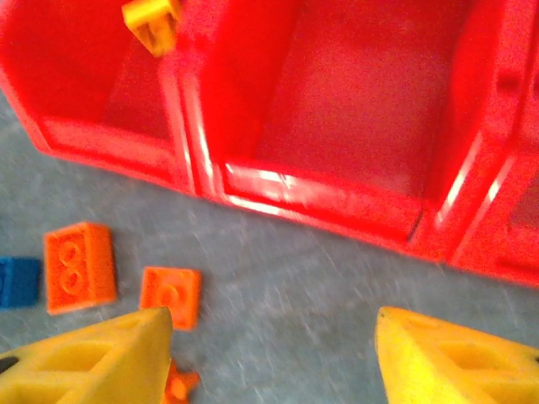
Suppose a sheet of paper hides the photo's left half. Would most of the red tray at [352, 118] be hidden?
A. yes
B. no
B
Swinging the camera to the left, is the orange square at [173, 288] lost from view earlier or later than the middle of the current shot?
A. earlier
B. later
B
